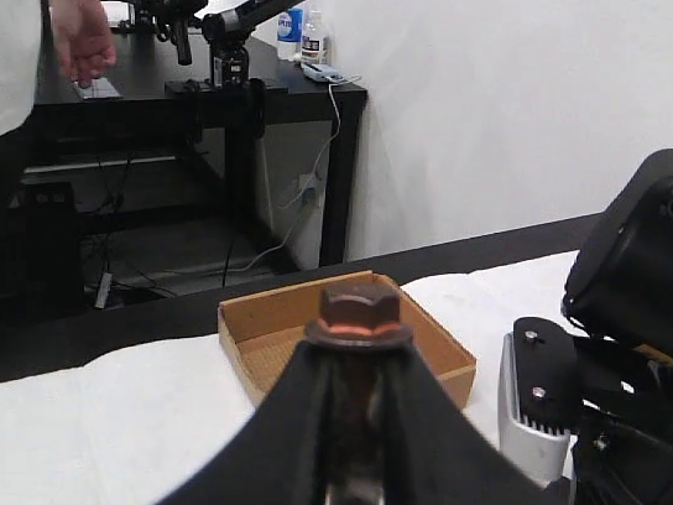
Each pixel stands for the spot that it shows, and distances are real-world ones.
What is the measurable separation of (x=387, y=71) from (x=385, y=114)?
9.7cm

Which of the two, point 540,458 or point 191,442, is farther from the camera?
point 191,442

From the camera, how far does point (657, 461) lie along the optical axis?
255 millimetres

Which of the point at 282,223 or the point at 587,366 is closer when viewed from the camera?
the point at 587,366

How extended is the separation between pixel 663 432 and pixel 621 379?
2.6 centimetres

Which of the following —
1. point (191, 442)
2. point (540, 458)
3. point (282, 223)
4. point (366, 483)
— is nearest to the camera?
point (366, 483)

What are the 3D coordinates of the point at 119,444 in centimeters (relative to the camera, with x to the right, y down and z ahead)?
(-14.6, 12.9, 42.5)

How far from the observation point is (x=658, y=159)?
247 mm

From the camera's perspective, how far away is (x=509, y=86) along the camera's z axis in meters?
1.012

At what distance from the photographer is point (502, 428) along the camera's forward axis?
0.250m

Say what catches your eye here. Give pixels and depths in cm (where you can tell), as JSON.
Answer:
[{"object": "held bolt", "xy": [358, 313], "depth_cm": 10.8}, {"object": "cardboard box", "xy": [437, 371]}]

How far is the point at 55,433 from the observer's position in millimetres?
430

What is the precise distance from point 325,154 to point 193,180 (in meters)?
1.105

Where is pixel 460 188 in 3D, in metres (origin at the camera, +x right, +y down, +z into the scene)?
(0.244, -0.125, 1.190)

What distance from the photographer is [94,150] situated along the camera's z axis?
2.558m

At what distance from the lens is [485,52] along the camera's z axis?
1040mm

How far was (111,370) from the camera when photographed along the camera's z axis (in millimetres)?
489

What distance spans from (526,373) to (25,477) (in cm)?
32.2
